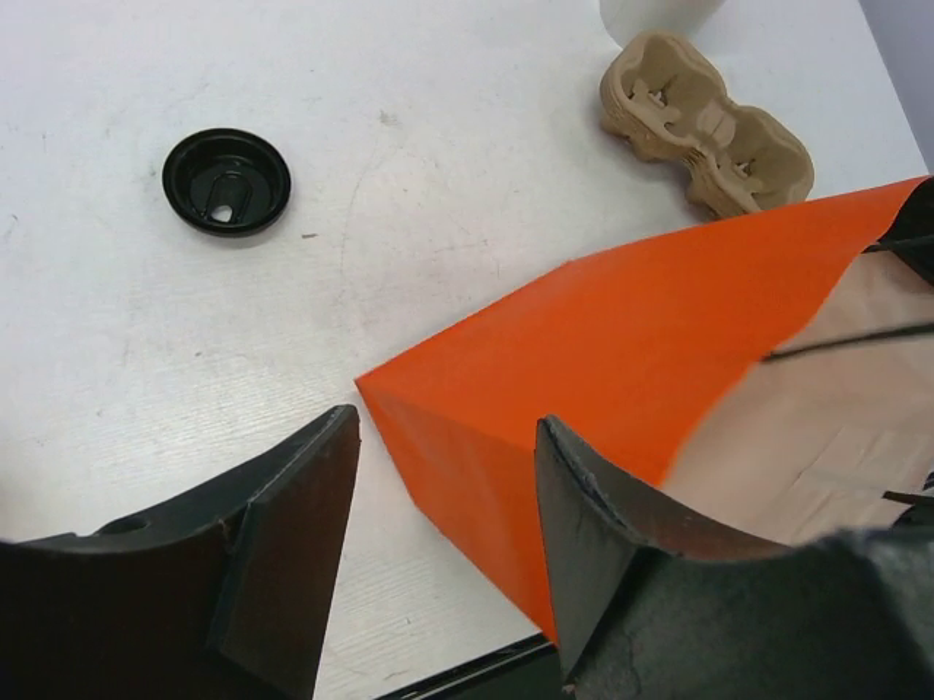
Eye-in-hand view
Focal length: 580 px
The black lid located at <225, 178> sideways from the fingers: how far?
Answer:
Left by 7.2 in
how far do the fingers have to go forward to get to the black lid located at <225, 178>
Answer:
11.8 in
